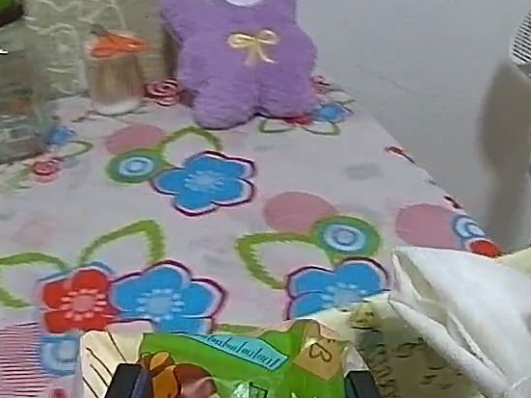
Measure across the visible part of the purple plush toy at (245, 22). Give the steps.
True size ≈ 11.6 cm
Opposite edges: (177, 38), (295, 11)
Size in pixels = √((295 − 177)² + (38 − 11)²) = 121 px
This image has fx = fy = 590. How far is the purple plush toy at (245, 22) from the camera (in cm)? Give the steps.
Distance = focal length × true size ÷ size in pixels = 590 × 11.6 ÷ 121 = 56.6 cm
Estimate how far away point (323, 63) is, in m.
0.700
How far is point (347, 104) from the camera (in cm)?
57.5
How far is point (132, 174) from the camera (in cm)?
48.3
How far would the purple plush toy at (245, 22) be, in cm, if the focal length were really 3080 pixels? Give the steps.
Distance = focal length × true size ÷ size in pixels = 3080 × 11.6 ÷ 121 = 295.3 cm
